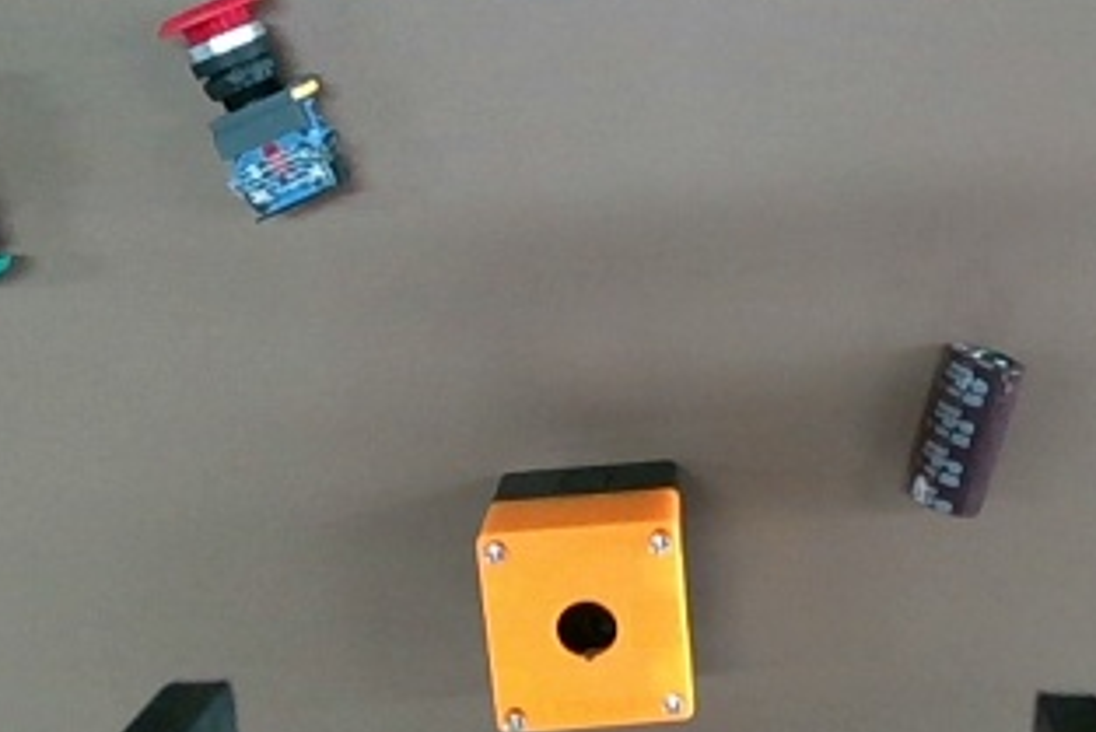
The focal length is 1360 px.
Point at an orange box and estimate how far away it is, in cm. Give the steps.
Location: (583, 586)
Edges: (575, 471), (593, 726)
Apparent size = √((593 - 575)² + (726 - 471)²) = 256 px
Real size ≈ 9.5 cm
Distance from the camera = focal length × real size / apparent size = 1360 × 9.5 / 256 = 50.5 cm
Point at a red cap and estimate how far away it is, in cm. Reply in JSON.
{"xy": [218, 15], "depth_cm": 47.4}
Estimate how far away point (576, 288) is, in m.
0.527
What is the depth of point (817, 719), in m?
0.569
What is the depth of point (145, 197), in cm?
51.2
